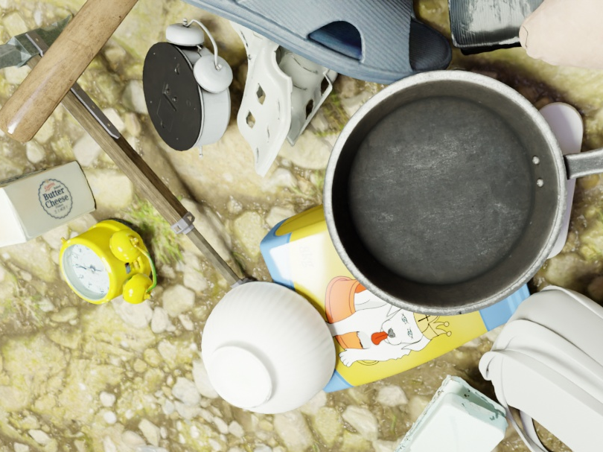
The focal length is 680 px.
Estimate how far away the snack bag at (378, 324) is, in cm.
61.6
